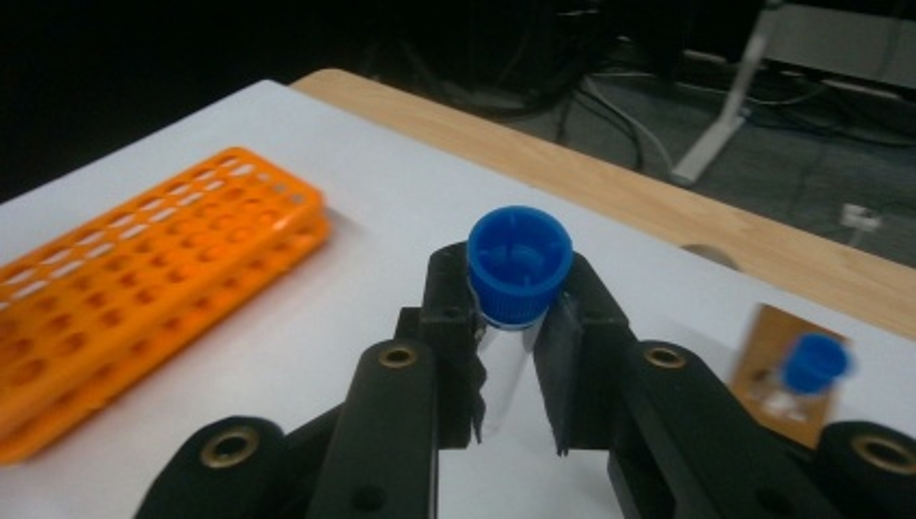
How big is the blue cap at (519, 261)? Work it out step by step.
Physical span ≈ 2.2 cm
Endpoints: (519, 206), (519, 325)
Span in pixels = 325 - 206 = 119 px
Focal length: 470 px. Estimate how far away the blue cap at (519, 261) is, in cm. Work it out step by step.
Distance = focal length × physical span / span in pixels = 470 × 2.2 / 119 = 8.7 cm
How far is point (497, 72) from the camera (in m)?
1.562
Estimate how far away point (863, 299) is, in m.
0.338
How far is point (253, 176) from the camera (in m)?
0.373
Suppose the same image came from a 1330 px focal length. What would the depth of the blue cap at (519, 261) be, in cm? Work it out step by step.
Distance = focal length × physical span / span in pixels = 1330 × 2.2 / 119 = 24.6 cm
